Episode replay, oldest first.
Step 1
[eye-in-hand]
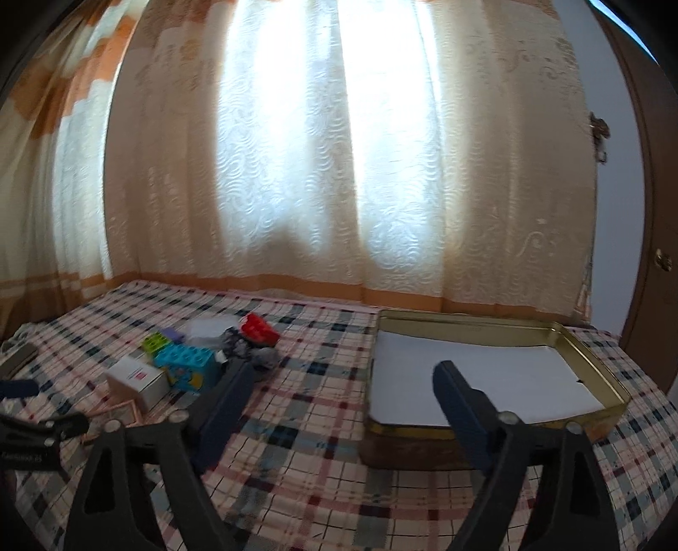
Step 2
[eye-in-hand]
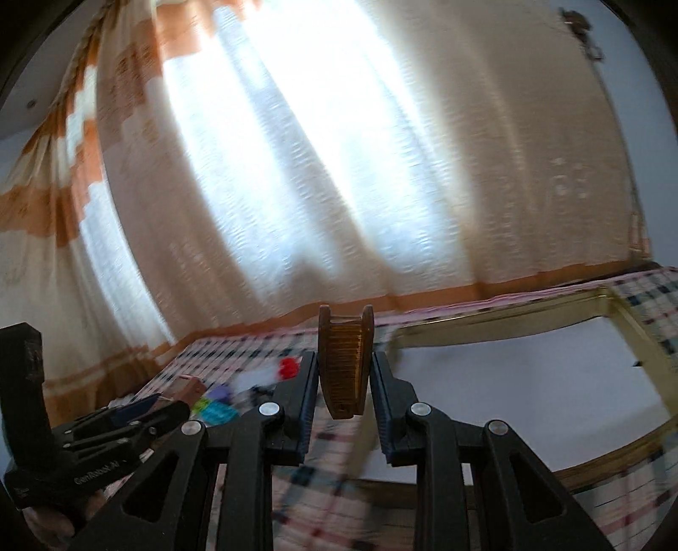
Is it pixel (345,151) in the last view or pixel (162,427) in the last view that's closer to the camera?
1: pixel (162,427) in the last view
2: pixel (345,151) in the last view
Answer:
1
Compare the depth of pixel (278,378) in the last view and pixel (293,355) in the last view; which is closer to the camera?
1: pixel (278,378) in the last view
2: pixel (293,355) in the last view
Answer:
1
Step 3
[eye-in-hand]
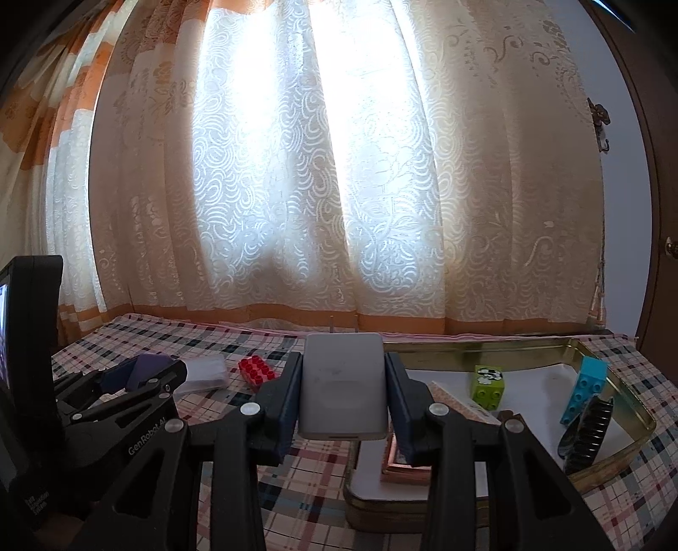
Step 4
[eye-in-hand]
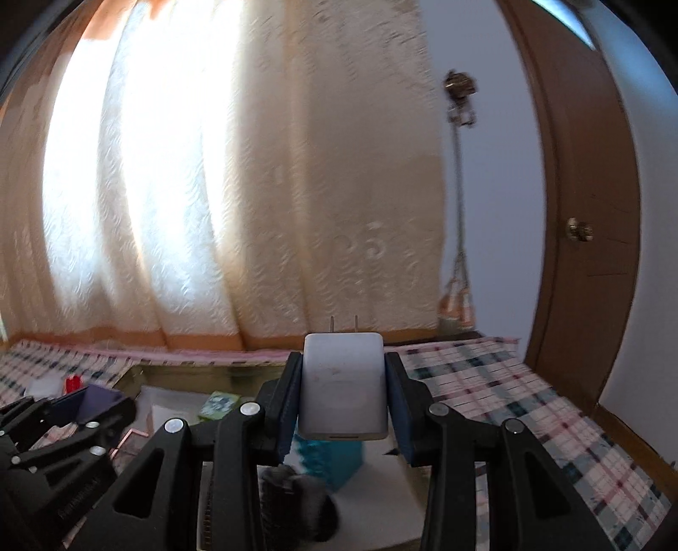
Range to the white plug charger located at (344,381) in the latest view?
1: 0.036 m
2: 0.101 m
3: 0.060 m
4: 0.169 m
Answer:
2
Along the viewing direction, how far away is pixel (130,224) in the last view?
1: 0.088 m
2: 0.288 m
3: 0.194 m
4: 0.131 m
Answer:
2
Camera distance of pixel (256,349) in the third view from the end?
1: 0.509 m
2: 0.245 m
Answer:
1
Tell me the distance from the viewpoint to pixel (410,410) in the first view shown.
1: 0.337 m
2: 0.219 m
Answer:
2
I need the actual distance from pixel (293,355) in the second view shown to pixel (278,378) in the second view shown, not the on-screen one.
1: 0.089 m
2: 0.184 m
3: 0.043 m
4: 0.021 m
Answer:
1
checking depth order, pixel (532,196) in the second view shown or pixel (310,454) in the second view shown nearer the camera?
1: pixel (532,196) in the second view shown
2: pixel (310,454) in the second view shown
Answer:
2
